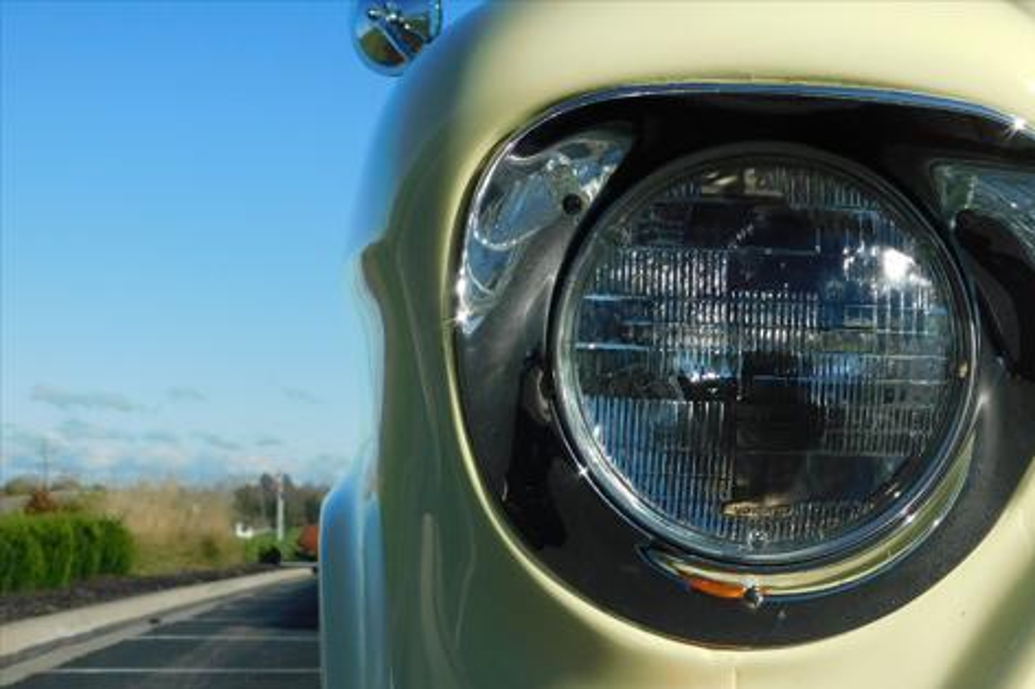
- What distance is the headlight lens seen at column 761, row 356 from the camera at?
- 0.961 m.
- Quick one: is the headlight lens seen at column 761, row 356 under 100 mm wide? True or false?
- False.
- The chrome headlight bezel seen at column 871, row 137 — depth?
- 0.956 m.
